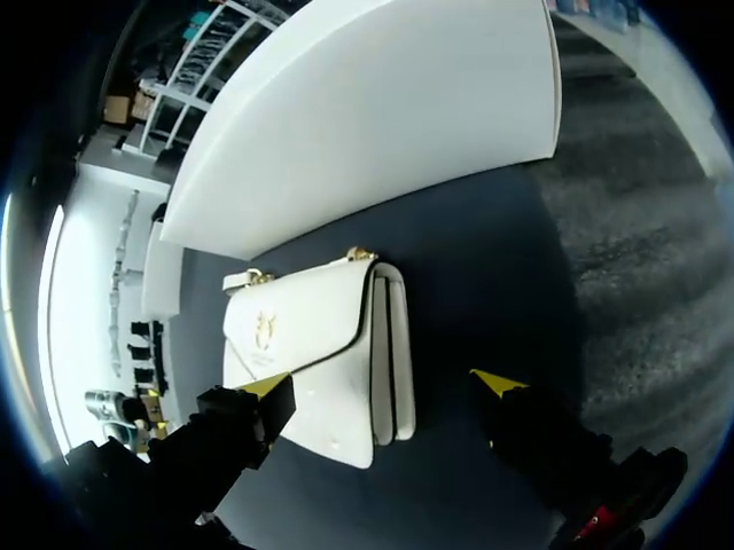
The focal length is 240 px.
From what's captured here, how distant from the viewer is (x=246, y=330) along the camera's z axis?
19.2cm

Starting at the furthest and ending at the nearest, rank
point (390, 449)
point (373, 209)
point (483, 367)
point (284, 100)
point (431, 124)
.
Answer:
1. point (373, 209)
2. point (390, 449)
3. point (483, 367)
4. point (431, 124)
5. point (284, 100)

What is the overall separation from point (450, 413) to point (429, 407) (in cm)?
1.6

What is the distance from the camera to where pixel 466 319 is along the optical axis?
155mm

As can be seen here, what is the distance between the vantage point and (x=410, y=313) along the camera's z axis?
0.585 ft

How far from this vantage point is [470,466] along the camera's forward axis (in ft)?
0.433

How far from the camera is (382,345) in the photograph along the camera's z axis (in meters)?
0.140

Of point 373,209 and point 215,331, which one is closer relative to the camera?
point 373,209

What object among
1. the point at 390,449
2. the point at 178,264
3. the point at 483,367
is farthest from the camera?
the point at 178,264

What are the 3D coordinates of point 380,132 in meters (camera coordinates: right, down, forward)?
(0.000, -0.095, 0.130)

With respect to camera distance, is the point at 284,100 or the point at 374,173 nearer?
the point at 284,100

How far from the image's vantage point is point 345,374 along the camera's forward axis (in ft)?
0.429

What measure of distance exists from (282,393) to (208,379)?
47.4cm

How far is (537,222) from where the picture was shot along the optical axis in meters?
0.135

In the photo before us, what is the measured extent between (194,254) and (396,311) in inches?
25.99

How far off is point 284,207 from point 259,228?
1.93 inches

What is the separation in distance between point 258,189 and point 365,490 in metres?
0.292

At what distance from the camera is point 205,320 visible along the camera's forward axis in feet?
1.379

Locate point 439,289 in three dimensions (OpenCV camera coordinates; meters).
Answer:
(0.042, 0.004, 0.168)

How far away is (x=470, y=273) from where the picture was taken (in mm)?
158

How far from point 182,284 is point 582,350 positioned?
905 millimetres

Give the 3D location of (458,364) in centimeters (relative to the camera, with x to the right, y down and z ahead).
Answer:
(5.4, 5.5, 15.4)

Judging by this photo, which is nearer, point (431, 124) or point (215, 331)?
point (431, 124)
